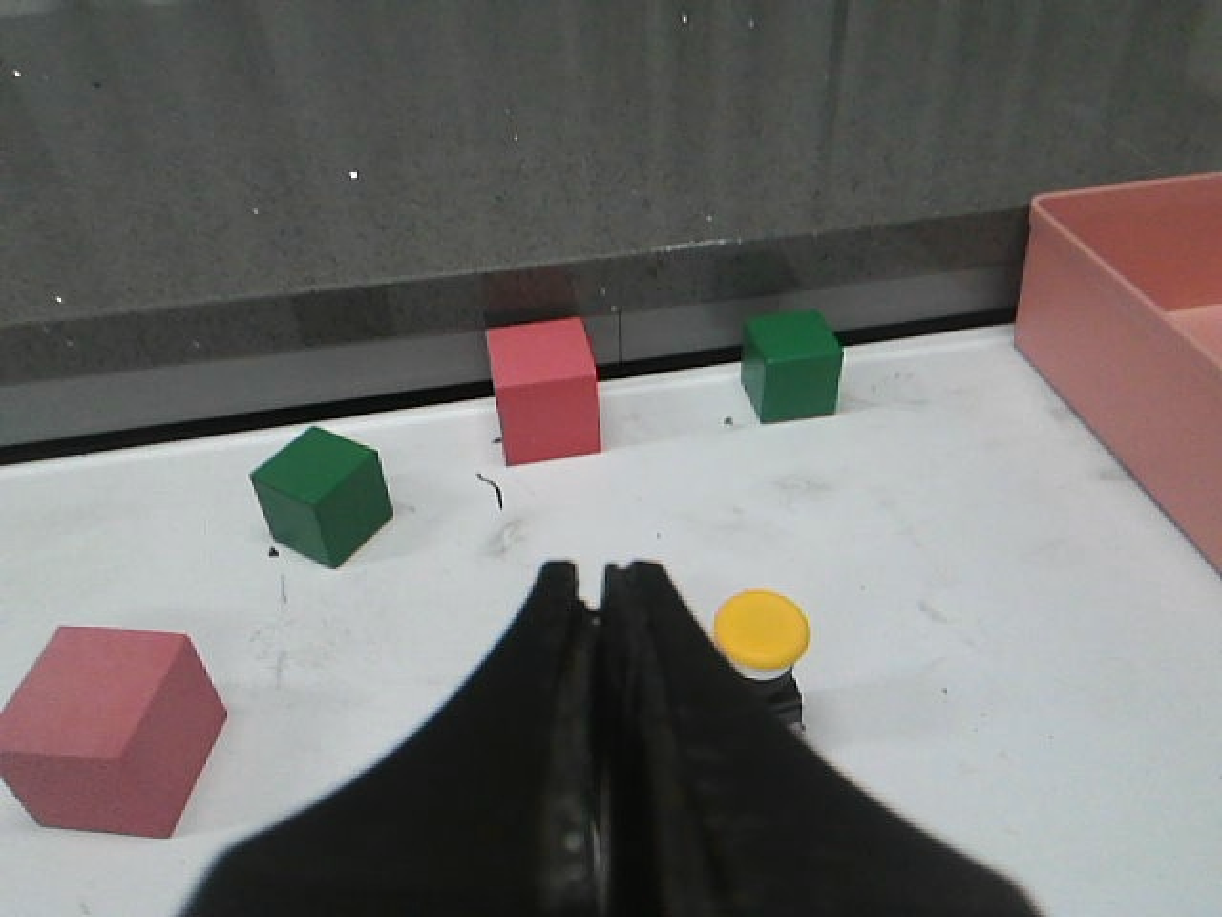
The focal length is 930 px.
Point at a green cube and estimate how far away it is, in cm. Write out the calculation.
Position in the image: (319, 491)
Opposite edges: (273, 536), (377, 455)
Size in pixels = √((377 - 273)² + (536 - 455)²) = 132 px
True size ≈ 7.4 cm
Distance = focal length × true size / size in pixels = 930 × 7.4 / 132 = 52.1 cm
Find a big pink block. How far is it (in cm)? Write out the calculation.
Position in the image: (111, 721)
Opposite edges: (102, 829), (121, 632)
Size in pixels = √((121 - 102)² + (829 - 632)²) = 198 px
True size ≈ 7.9 cm
Distance = focal length × true size / size in pixels = 930 × 7.9 / 198 = 37.1 cm
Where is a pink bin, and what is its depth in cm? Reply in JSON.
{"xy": [1117, 325], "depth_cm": 51.7}
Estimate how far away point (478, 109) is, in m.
0.750
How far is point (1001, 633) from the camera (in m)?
0.458
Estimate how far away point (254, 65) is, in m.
0.845
